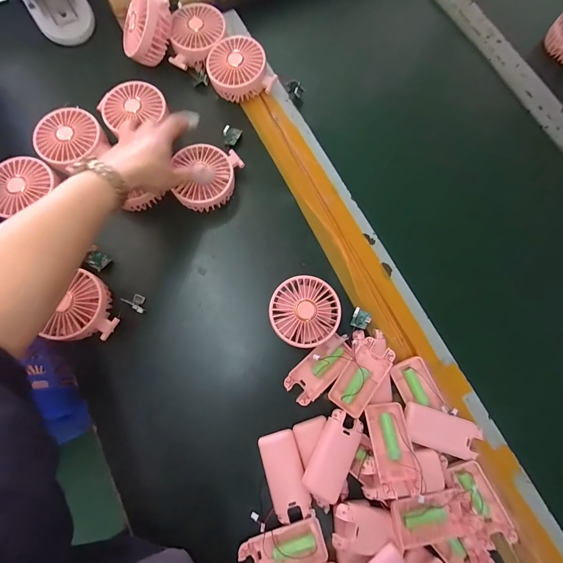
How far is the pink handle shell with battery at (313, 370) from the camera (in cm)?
40.2
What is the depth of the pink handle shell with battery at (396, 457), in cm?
36.7
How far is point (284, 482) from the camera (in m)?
0.366
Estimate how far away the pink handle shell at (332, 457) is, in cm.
36.9
